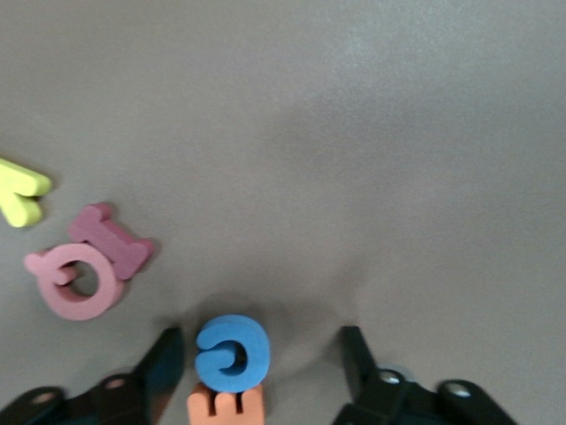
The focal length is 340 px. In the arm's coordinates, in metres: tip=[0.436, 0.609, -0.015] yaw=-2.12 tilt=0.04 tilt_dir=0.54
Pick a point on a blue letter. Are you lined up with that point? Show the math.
Blue letter: pixel (232, 351)
Where the gripper would land: (262, 338)
Gap right in the image ≈ -0.010 m
Gap up in the image ≈ 0.005 m (measured parallel to the ground, though from here the point appears below the landing spot)
Image right, in the arm's axes = (cos(yaw), sin(yaw)) = (cos(-2.12), sin(-2.12)) = (-0.522, -0.853)
Image up, in the arm's axes = (-sin(yaw), cos(yaw)) = (0.853, -0.522)
Move = gap right * image right + gap up * image up = -0.010 * (-0.522, -0.853) + 0.005 * (0.853, -0.522) = (0.009, 0.006) m
Goal = tip + move = (0.436, 0.609) + (0.009, 0.006) = (0.445, 0.615) m
Length of the move = sqrt(0.009^2 + 0.006^2) = 0.011 m
Lined up (within 0.02 m)? 0.011 < 0.02, so yes
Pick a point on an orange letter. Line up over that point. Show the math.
Orange letter: pixel (225, 407)
Where the gripper would land: (262, 338)
Gap right in the image ≈ -0.013 m
Gap up in the image ≈ -0.017 m
Image right, in the arm's axes = (cos(yaw), sin(yaw)) = (cos(-2.12), sin(-2.12)) = (-0.522, -0.853)
Image up, in the arm's axes = (-sin(yaw), cos(yaw)) = (0.853, -0.522)
Move = gap right * image right + gap up * image up = -0.013 * (-0.522, -0.853) + (-0.017) * (0.853, -0.522) = (-0.008, 0.020) m
Goal = tip + move = (0.436, 0.609) + (-0.008, 0.020) = (0.428, 0.629) m
Length of the move = sqrt((-0.008)^2 + 0.020^2) = 0.022 m
Lined up before moving (within 0.02 m)? 0.022 >= 0.02, so no
